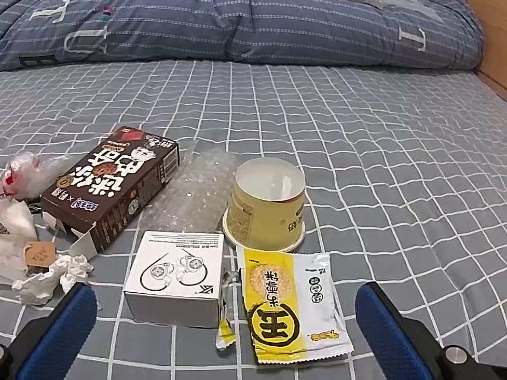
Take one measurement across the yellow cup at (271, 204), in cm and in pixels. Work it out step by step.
Real size ≈ 6.9 cm
Endpoints: (229, 199), (303, 208)
Size in the image = √((303 − 229)² + (208 − 199)²) = 75 px
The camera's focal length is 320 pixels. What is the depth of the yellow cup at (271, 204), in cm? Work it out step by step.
Depth = focal length × real size ÷ size in the image = 320 × 6.9 ÷ 75 = 29.4 cm
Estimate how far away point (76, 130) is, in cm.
49.6
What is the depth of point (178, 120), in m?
0.53
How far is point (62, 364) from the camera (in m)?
0.08
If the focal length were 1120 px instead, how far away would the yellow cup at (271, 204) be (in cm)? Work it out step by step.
Depth = focal length × real size ÷ size in the image = 1120 × 6.9 ÷ 75 = 103.0 cm
